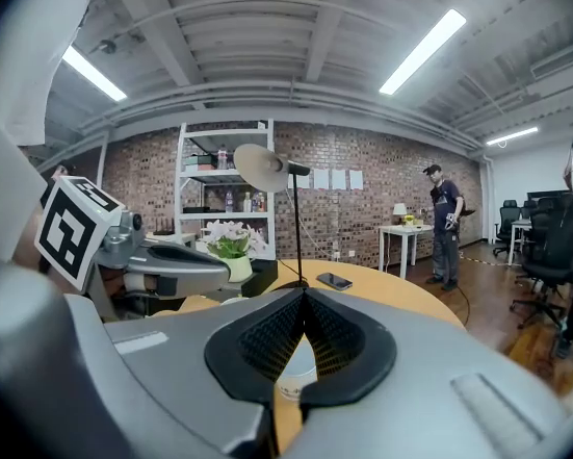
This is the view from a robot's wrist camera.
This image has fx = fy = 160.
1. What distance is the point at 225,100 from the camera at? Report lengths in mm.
1621 mm from the camera.
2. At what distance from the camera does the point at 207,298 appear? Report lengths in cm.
It's 50.6 cm away.
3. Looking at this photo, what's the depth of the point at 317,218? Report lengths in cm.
The depth is 210.9 cm.
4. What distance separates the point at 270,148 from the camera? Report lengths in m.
1.385 m, roughly.
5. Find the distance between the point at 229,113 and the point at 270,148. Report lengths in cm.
The distance is about 122.8 cm.
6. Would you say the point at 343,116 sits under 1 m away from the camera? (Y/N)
N
